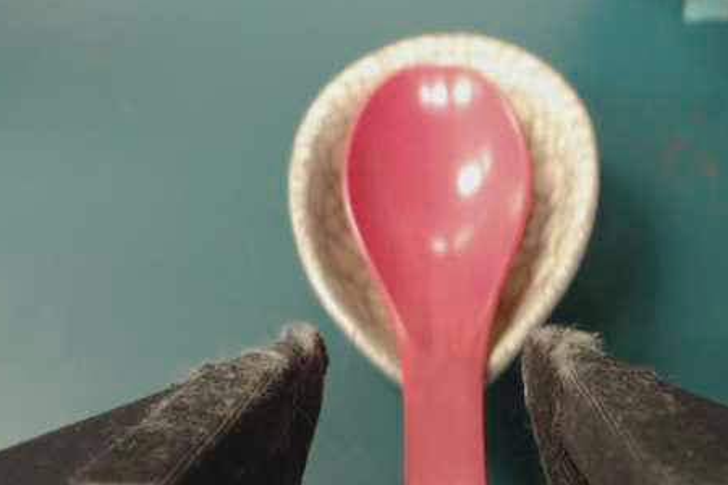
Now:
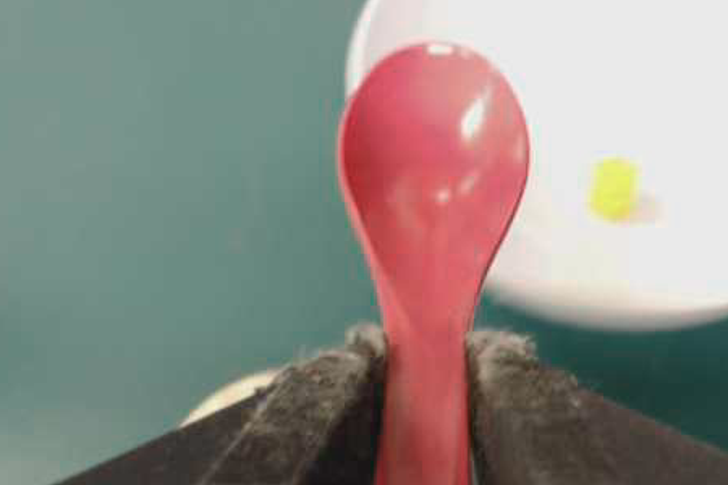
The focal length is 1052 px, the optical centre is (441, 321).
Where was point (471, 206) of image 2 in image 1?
moved
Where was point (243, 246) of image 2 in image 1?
out of view
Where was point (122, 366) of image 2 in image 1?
[251, 71]
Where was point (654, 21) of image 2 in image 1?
out of view
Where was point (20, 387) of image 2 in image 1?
[135, 90]
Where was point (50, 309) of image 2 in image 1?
[171, 21]
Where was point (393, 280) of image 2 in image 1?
moved
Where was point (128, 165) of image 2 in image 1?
out of view
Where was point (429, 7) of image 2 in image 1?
out of view
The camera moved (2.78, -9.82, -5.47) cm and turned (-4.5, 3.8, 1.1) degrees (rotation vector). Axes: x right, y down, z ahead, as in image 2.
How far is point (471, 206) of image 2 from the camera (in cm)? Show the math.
Same point in image 1: it moved, so can't triangulate
Depth: about 17.2 cm
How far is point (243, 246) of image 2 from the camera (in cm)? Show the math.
Same point in image 1: out of view, so can't triangulate
Depth: about 33.8 cm
